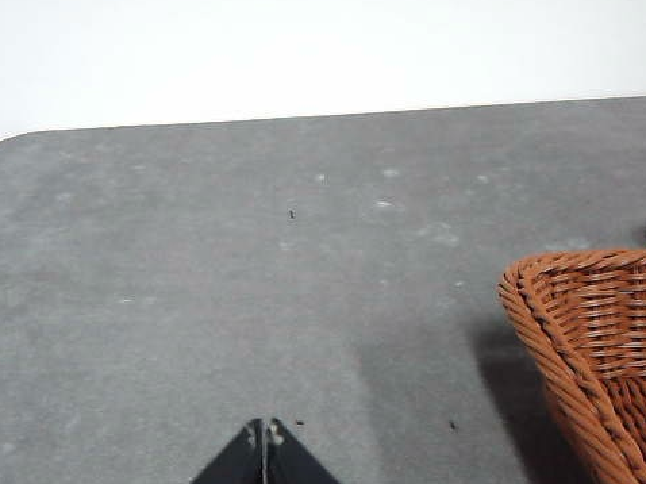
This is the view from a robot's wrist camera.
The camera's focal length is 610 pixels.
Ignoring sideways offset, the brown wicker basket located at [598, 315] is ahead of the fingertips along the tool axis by 0.165 m.
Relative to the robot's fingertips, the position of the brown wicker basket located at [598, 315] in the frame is higher.
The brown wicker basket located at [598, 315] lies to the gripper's right.
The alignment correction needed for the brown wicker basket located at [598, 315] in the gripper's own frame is 0.162 m to the right and 0.033 m down.
